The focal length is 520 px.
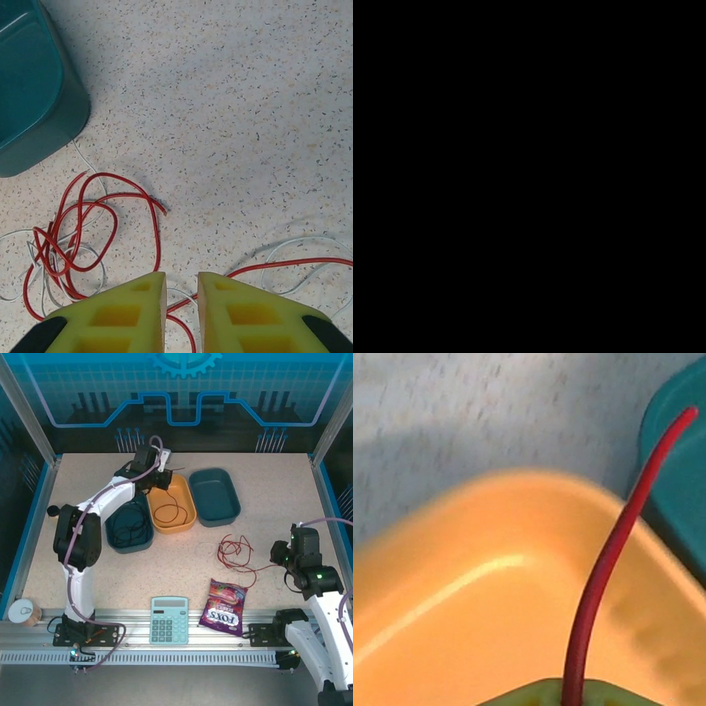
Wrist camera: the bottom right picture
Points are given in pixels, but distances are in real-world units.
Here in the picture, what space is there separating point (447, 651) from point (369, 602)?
0.172ft

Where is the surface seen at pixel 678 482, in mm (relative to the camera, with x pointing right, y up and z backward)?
(78, 25, -264)

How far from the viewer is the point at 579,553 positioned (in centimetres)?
21.7

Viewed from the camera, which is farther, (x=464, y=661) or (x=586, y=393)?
(x=586, y=393)

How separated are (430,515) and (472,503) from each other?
0.015 metres

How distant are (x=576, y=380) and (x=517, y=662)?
0.156 meters

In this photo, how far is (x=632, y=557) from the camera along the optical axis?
19.3cm

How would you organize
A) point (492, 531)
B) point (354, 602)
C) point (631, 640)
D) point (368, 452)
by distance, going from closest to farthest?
point (354, 602)
point (492, 531)
point (631, 640)
point (368, 452)

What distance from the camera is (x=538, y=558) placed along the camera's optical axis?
0.760ft

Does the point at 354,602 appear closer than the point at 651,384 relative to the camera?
Yes

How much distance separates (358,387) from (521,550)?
12.4cm

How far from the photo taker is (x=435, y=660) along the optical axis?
22.2 centimetres

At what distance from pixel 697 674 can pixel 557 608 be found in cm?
6.7

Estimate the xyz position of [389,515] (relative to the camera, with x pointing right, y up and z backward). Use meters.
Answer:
(-0.066, 0.007, -0.247)

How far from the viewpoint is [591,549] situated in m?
0.209

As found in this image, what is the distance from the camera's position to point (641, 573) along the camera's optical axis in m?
0.194

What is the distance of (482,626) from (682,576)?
3.65 inches

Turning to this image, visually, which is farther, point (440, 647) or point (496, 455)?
point (496, 455)

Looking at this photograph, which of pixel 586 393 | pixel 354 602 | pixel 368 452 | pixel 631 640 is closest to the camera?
pixel 354 602

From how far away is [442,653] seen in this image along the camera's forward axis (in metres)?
0.223

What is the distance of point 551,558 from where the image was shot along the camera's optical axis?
230 mm

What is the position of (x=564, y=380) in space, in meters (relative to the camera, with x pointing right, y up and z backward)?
(0.020, 0.083, -0.283)

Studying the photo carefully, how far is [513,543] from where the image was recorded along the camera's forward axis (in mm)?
223
